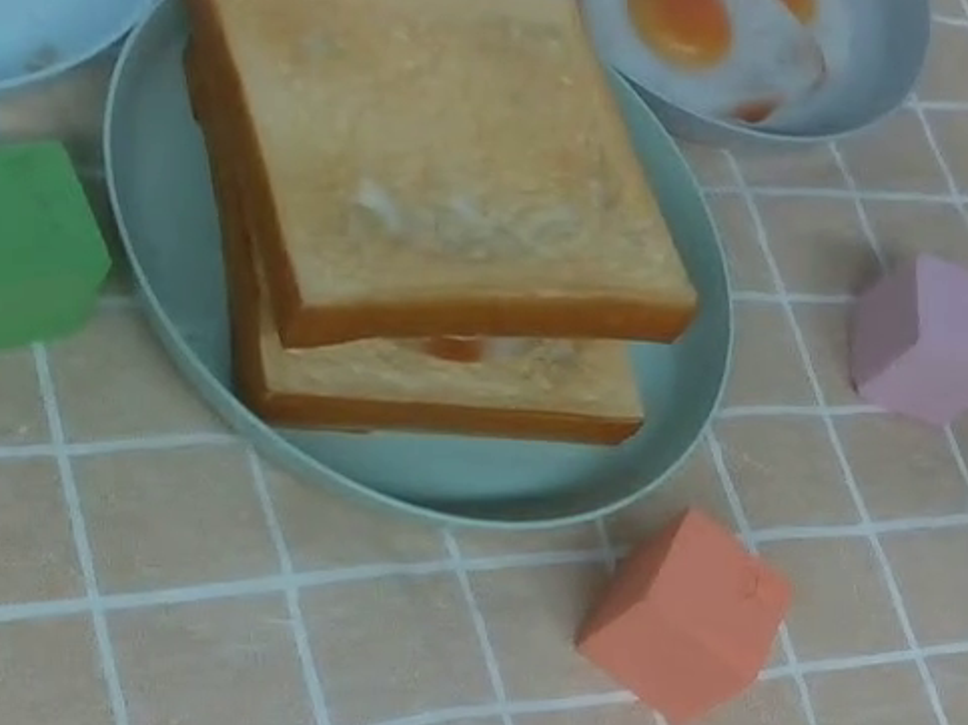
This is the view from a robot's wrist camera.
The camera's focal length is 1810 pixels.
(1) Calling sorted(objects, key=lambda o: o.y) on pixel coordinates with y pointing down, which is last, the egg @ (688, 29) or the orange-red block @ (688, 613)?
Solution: The orange-red block
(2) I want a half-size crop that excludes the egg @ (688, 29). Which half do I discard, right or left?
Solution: Right
